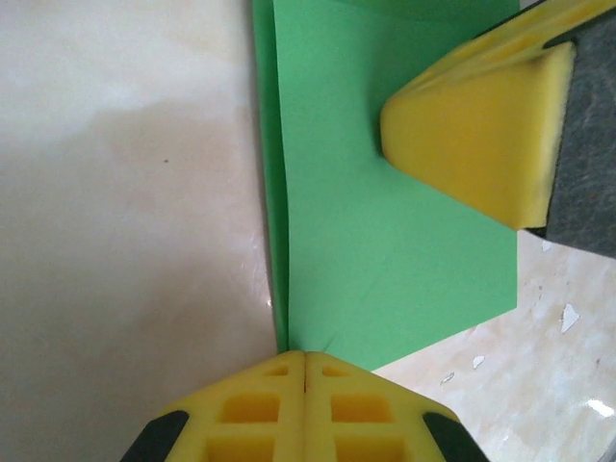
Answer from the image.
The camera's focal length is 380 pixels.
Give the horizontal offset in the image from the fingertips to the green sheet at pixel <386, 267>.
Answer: Roughly 23mm right for the green sheet at pixel <386, 267>.
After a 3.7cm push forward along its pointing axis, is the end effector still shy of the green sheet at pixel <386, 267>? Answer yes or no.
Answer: no
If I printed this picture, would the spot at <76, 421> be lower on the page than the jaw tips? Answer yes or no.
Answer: Yes.
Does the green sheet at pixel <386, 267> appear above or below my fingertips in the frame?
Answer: The green sheet at pixel <386, 267> appears above the fingertips in the frame.
